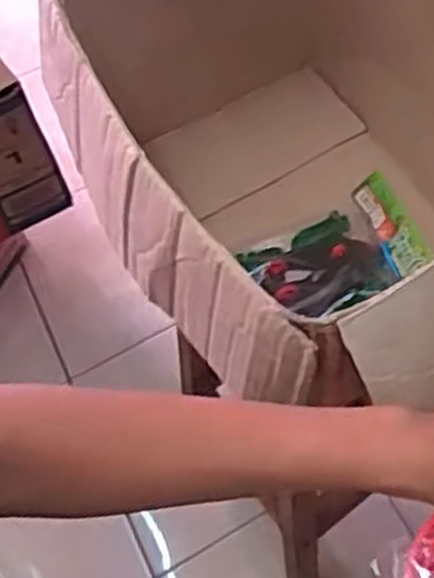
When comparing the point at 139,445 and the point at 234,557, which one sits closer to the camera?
the point at 139,445

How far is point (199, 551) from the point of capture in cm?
138.3

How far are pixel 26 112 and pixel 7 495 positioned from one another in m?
0.821

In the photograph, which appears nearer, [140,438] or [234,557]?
[140,438]

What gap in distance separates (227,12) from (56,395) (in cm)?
55.8

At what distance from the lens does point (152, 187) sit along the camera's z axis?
0.549 m

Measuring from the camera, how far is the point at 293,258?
0.809m

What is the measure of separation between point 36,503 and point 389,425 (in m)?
0.190

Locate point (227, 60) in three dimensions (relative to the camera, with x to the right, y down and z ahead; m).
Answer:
(0.011, -0.265, 0.916)

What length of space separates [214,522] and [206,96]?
748 millimetres

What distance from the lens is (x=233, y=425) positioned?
443 mm

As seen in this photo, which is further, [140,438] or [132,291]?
[132,291]

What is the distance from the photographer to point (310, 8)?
88.1cm

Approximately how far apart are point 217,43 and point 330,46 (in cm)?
13.6

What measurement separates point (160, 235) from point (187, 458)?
17.3cm

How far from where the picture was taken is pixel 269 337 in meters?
0.509

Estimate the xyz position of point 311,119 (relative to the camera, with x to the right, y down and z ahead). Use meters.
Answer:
(0.112, -0.201, 0.934)

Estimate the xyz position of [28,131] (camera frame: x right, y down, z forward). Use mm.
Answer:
(-271, -231, 1196)

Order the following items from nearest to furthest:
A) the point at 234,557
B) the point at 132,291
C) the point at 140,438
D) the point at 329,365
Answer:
the point at 140,438
the point at 329,365
the point at 234,557
the point at 132,291

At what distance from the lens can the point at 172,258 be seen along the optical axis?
56.4 centimetres

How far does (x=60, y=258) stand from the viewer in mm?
1644

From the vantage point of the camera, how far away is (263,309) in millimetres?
496

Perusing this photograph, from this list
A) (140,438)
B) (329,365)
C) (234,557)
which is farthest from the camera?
(234,557)
